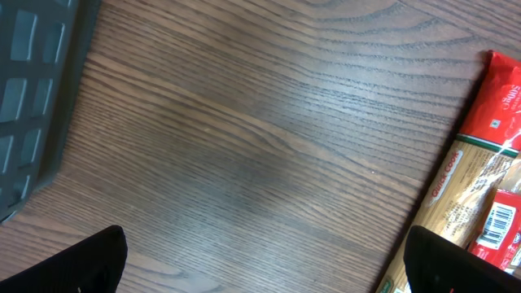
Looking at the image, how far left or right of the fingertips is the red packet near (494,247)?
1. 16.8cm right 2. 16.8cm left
1.
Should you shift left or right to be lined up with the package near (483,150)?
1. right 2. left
1.
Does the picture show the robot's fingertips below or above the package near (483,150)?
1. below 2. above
1.
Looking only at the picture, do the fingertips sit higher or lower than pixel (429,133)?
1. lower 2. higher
1.
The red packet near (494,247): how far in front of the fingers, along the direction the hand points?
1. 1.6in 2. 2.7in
2.
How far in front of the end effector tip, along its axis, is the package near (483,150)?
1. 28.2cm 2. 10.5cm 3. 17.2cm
2.
